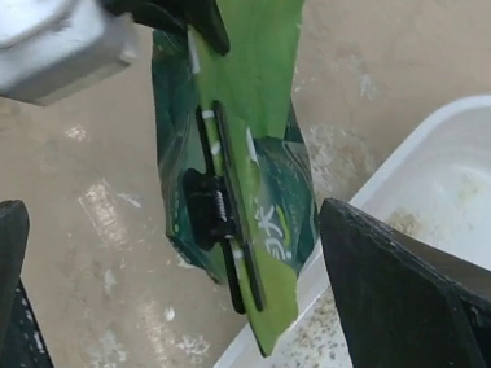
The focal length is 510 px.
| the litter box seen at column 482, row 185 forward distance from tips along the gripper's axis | 14.9 centimetres |
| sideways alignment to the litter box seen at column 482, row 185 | right 24.0 centimetres |
